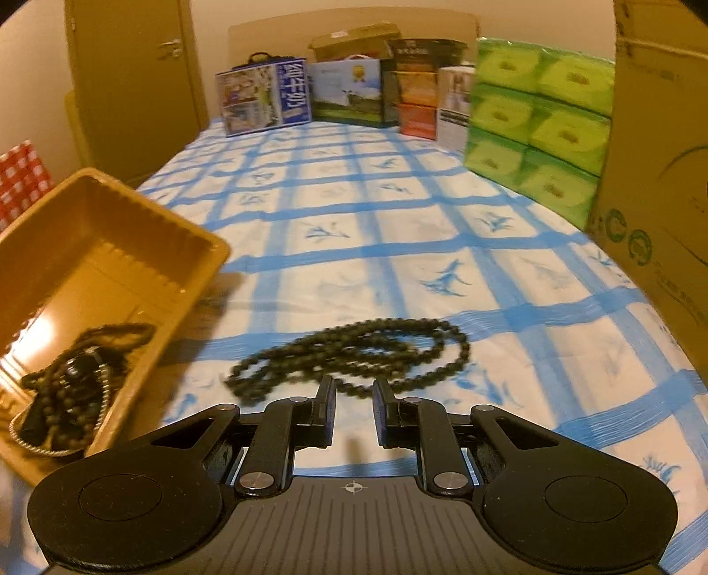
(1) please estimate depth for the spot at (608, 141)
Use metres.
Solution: ~0.270 metres
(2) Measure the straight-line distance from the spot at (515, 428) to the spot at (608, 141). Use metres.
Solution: ~0.401 metres
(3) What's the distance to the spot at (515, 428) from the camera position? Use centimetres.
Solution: ~7.4 centimetres
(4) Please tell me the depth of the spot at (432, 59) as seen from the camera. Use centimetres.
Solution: ~56.9 centimetres
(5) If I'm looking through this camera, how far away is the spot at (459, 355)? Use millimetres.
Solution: ~228 millimetres
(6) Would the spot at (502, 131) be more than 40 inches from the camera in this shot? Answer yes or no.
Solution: no
